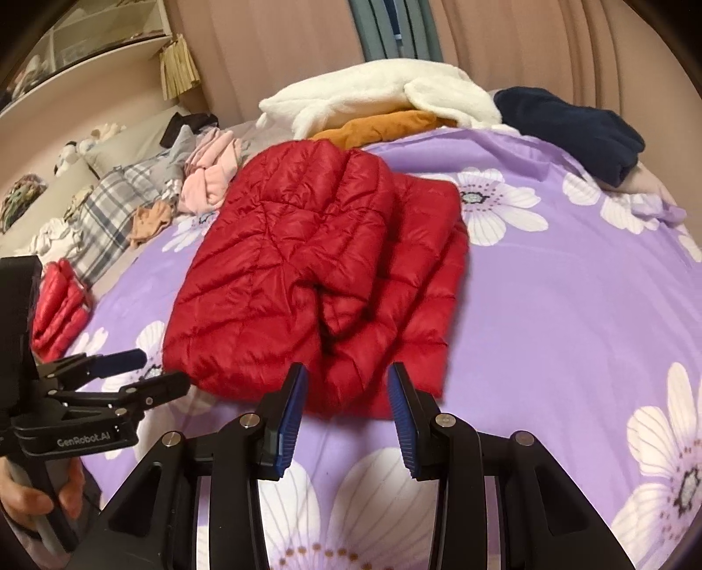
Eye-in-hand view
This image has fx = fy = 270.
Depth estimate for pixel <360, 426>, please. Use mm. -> 174 millimetres
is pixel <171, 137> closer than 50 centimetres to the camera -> nope
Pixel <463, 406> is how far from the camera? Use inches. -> 6.5 inches
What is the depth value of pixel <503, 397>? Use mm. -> 160 millimetres
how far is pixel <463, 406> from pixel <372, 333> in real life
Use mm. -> 85 millimetres
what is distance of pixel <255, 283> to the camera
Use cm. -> 15.9 centimetres
